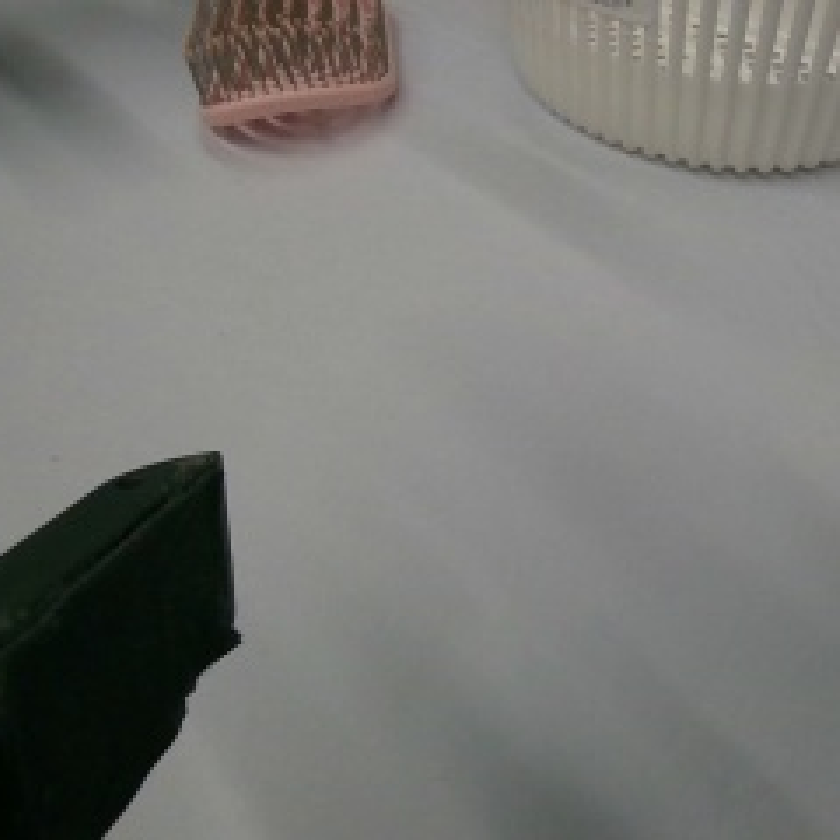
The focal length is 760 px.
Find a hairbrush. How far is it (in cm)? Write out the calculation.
Pixel: (285, 57)
Edges: (190, 63), (393, 63)
Size in pixels = 393 − 190 = 203 px
True size ≈ 7.6 cm
Distance = focal length × true size / size in pixels = 760 × 7.6 / 203 = 28.5 cm
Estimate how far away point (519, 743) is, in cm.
13.4
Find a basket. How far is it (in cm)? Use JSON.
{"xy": [750, 85], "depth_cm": 20.9}
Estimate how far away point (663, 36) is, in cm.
20.6
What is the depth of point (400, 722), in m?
0.14
